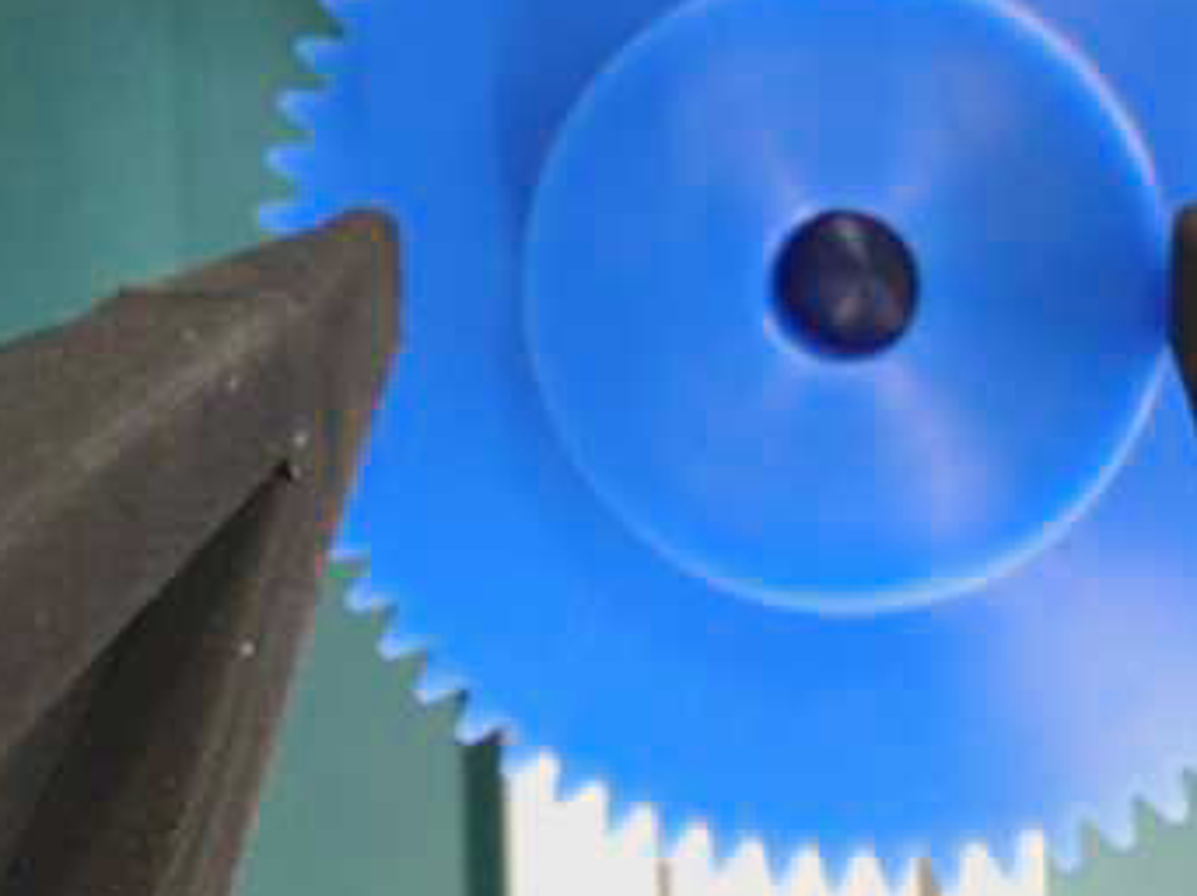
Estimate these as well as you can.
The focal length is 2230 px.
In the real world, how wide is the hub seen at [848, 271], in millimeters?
Approximately 11 mm.
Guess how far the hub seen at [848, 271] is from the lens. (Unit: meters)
Depth: 0.166 m.
